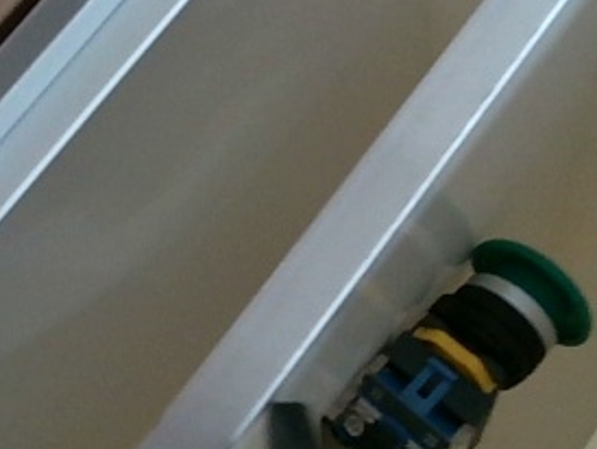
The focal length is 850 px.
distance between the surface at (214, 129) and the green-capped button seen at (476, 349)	9.6 cm.
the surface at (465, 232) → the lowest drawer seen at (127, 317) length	9.3 cm.
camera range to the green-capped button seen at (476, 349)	24.4 cm.
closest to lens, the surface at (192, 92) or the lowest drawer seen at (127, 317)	The surface at (192, 92).
